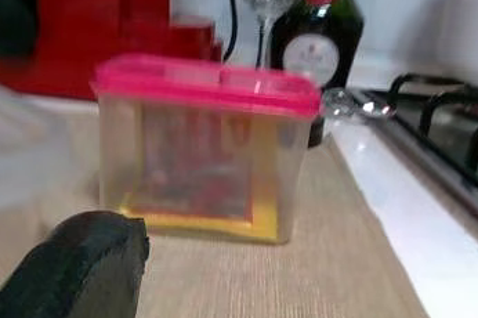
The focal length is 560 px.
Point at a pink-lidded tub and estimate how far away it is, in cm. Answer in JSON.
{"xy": [207, 148], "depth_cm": 24.0}
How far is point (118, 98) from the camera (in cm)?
23.1
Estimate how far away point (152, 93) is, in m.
0.229
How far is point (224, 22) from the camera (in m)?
0.597
